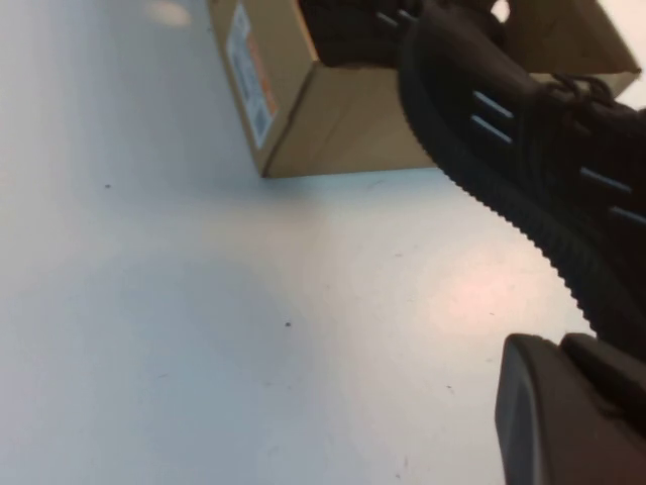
Prompt: What's the depth to the surface at (225, 102) (millimeters)? Leave out the unit.
Response: 507

Prompt: The surface at (67, 443) — depth (millimeters)? Leave out the unit.
Response: 351

Prompt: At what distance from the camera does the surface at (388, 288) appear (millimeters)? Leave out the unit.
Response: 476

Prompt: Tell me the distance between the surface at (186, 364) and the surface at (388, 288). I need it in millimeters. Leave out the unit.
Response: 167

Prompt: what is distance between the surface at (225, 102) and the surface at (416, 178)
I need it in millimeters. Leave out the unit.
Response: 176

Prompt: Estimate the real-world distance between the surface at (67, 443) and the surface at (262, 33). I need it in millimeters. Leave out the unit.
Response: 292

Prompt: What's the range from the camera to the surface at (22, 46) (millimeters)? Leave out the unit.
Response: 465

